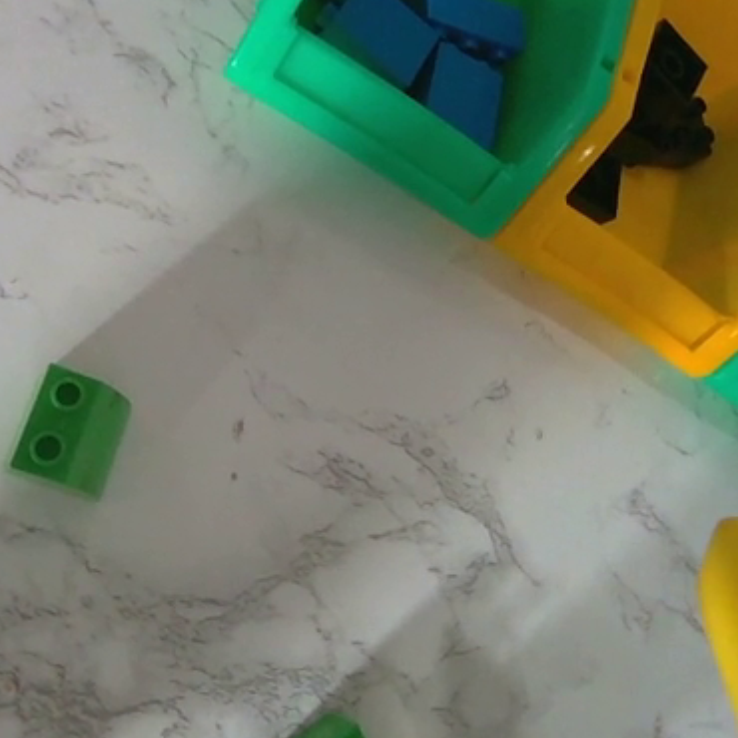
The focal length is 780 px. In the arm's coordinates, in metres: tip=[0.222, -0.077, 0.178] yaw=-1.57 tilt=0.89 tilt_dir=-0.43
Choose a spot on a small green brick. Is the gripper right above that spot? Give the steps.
Small green brick: at (68, 429)
Going straight down, the gripper lands at: (60, 530)
Gap right in the picture ≈ -0.006 m
Gap up in the picture ≈ 0.028 m
Picture right, in the arm's axes = (cos(yaw), sin(yaw)) = (cos(-1.57), sin(-1.57)) = (0.001, -1.000)
Picture up, in the arm's axes = (-sin(yaw), cos(yaw)) = (1.000, 0.001)
Move = gap right × picture right + gap up × picture up = -0.006 × (0.001, -1.000) + 0.028 × (1.000, 0.001) = (0.028, 0.006) m
Target = tip + move = (0.222, -0.077) + (0.028, 0.006) = (0.250, -0.071) m
Length of the move = √(0.028² + 0.006²) = 0.029 m
Lined up (within 0.02 m)? 0.029 ≥ 0.02, so no
